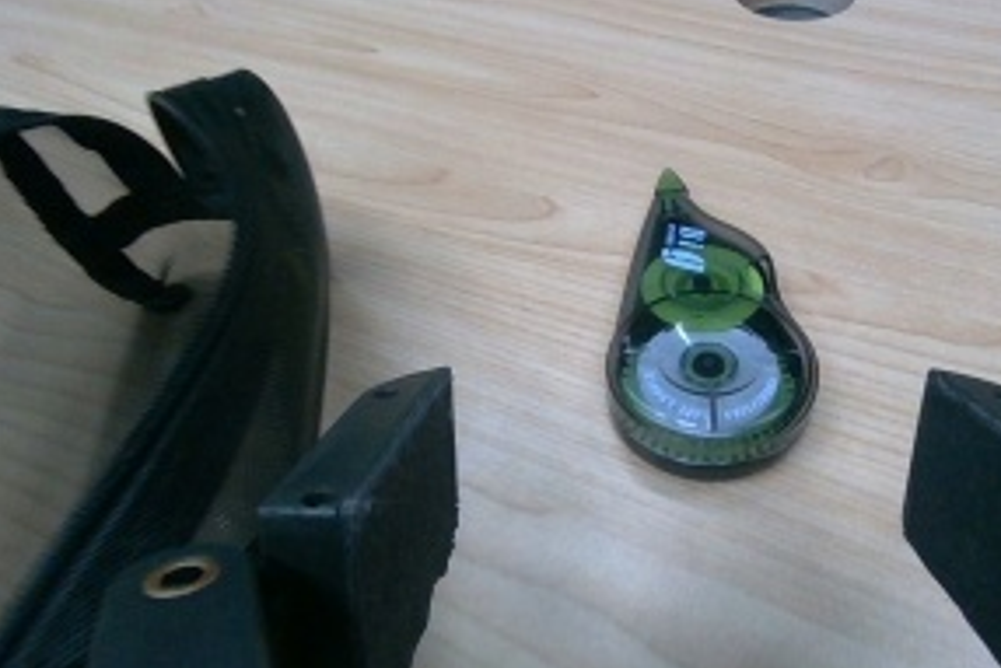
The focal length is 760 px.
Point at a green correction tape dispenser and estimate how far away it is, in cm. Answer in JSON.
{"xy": [715, 379], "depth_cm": 17.3}
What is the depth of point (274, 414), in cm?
9.1
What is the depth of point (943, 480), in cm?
9.6
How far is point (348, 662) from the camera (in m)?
0.07
